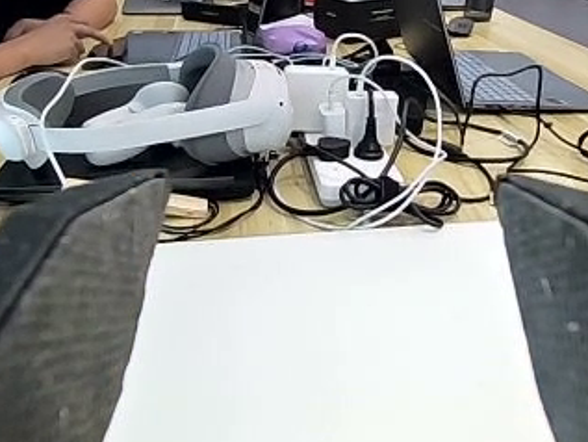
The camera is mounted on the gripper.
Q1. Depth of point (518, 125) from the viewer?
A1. 0.783 meters

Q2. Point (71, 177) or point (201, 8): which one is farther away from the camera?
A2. point (201, 8)

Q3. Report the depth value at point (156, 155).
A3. 0.584 meters

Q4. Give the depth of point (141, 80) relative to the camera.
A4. 0.687 meters

